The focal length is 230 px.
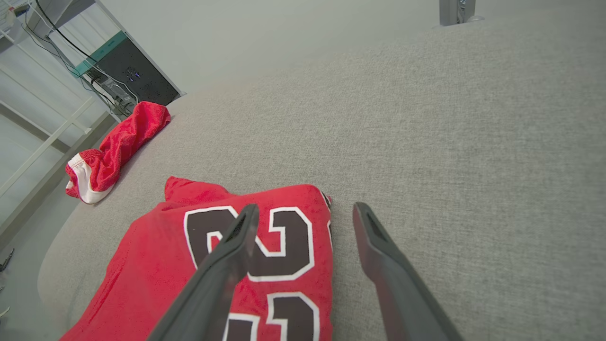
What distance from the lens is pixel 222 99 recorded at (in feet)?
1.308

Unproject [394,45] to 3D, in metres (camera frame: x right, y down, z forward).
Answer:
(0.113, -0.178, 0.282)

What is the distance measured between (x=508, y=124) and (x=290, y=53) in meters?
0.653

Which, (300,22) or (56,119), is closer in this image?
(300,22)

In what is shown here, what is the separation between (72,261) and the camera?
31.6cm

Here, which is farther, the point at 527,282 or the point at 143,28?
the point at 143,28

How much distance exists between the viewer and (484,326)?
10.2cm

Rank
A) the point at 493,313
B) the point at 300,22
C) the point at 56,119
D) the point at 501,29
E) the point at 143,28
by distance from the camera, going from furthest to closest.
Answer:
the point at 56,119, the point at 143,28, the point at 300,22, the point at 501,29, the point at 493,313

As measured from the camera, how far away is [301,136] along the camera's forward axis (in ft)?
0.762

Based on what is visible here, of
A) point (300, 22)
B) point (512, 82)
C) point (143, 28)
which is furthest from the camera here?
point (143, 28)

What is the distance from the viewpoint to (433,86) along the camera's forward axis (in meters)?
0.199

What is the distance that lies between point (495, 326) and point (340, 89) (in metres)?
0.235

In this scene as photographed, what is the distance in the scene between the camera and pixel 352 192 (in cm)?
16.9

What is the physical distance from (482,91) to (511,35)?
9.4 cm

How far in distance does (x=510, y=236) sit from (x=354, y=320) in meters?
0.091

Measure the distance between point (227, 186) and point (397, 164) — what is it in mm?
160

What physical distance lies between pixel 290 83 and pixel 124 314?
0.308m

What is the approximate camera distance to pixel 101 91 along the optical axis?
4.399ft

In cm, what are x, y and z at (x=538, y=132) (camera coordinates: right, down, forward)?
(14.6, -3.5, 13.8)

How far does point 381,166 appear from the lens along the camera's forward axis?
171 mm

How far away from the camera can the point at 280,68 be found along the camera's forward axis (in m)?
0.389

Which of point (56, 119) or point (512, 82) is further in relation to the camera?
point (56, 119)

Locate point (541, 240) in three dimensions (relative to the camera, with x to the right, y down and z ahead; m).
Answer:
(0.117, 0.025, 0.109)
